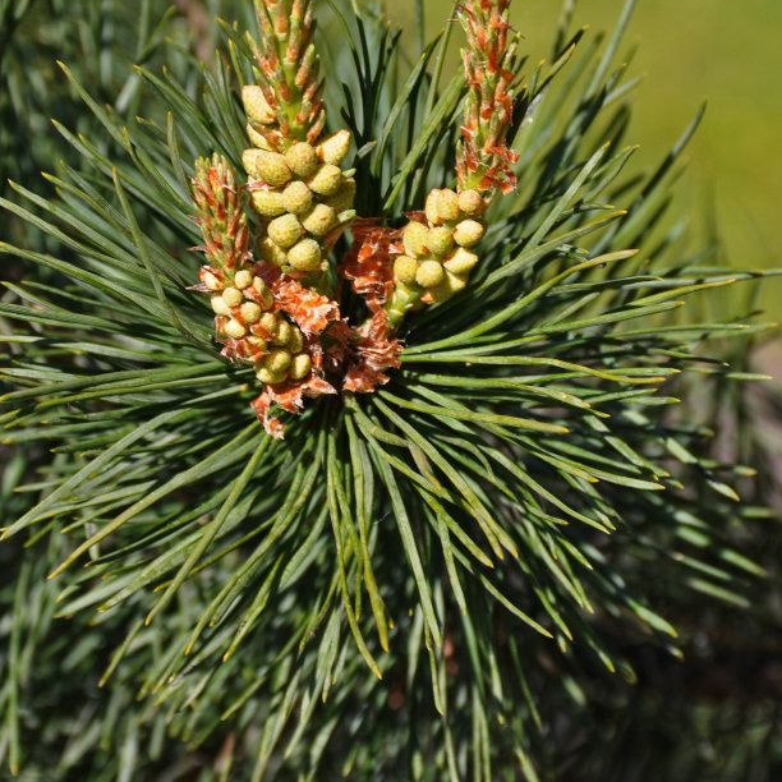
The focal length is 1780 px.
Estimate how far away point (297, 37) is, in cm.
29.3
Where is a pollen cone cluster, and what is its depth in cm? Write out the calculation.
Pixel: (243, 281)
Edge pixels: (199, 161), (276, 383)
Size in the image = sqrt((276 - 199)**2 + (383 - 161)**2) = 235 px
Physical size ~ 4.0 cm
Depth = focal length * physical size / size in the image = 1780 * 4.0 / 235 = 30.3 cm
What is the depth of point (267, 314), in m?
0.31
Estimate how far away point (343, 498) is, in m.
0.32
